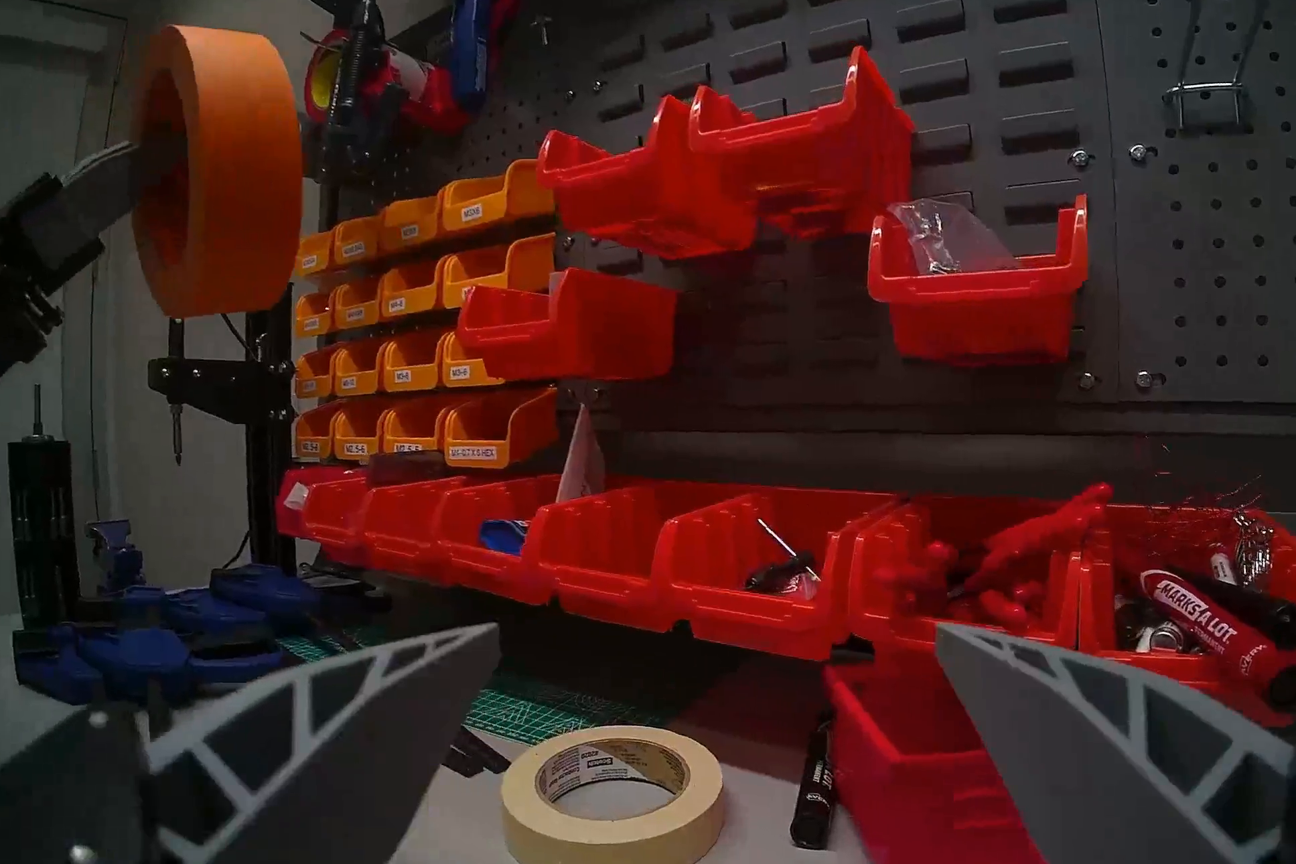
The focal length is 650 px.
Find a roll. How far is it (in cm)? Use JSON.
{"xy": [583, 853], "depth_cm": 27.7}
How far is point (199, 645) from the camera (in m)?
0.469
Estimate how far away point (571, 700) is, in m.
0.480
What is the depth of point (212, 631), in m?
0.542
